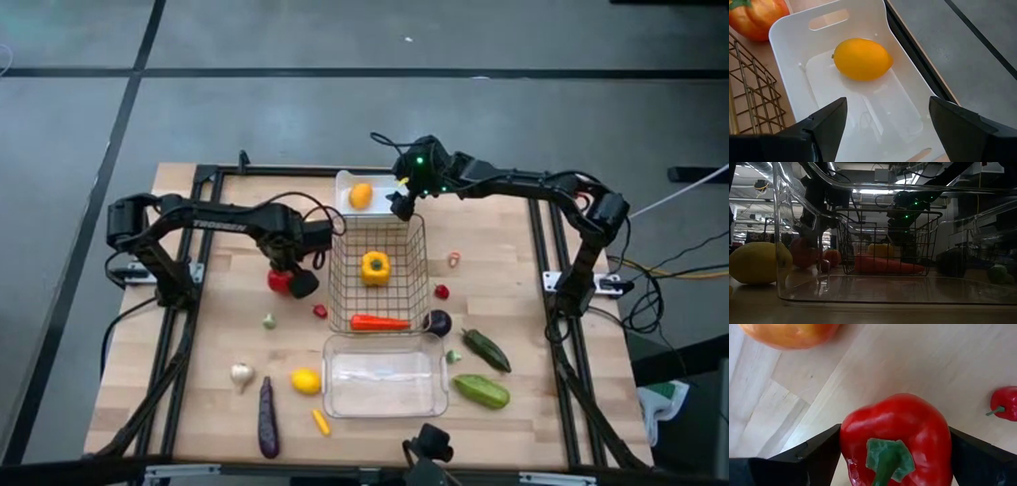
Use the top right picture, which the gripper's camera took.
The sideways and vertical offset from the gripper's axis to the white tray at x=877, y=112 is 0.4 centimeters to the left and 5.8 centimeters down.
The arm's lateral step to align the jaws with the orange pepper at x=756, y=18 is 17.0 centimeters to the left.
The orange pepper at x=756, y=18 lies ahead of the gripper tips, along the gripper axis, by 12.0 centimeters.
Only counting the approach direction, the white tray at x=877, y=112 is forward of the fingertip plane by 8.4 centimeters.
